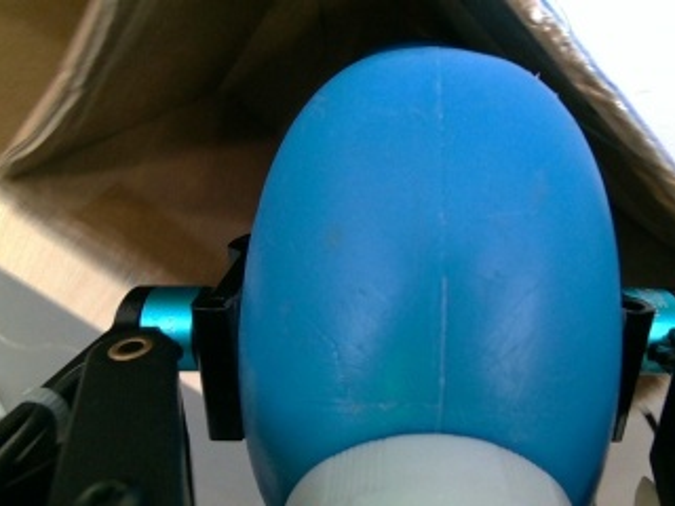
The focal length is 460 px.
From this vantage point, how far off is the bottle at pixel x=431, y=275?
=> Roughly 6.5 centimetres.
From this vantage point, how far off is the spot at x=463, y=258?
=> Roughly 6.5 centimetres.
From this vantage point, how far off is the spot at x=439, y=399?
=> Roughly 6.2 centimetres.
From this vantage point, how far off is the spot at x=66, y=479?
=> Roughly 5.2 centimetres.
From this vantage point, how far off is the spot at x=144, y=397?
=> Roughly 6.4 centimetres.
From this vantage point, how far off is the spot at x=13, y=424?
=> Roughly 6.8 centimetres.
